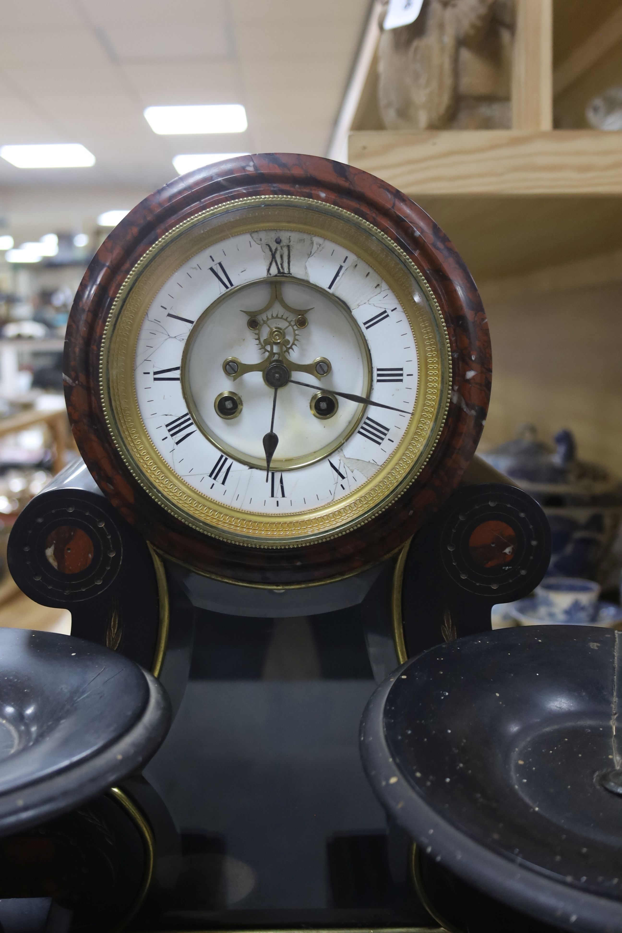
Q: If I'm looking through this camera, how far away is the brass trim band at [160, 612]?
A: ~54.4 cm
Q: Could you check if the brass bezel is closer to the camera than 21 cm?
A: no
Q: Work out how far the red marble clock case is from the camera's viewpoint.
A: ~51.2 cm
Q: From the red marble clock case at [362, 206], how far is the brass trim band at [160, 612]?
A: ~22.8 cm
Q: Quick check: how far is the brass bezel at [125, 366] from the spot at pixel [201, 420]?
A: ~4.6 cm
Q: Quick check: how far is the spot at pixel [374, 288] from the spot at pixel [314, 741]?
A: ~23.0 cm
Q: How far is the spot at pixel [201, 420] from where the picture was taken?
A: ~53.0 cm
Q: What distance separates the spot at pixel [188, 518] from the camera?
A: ~52.0 cm
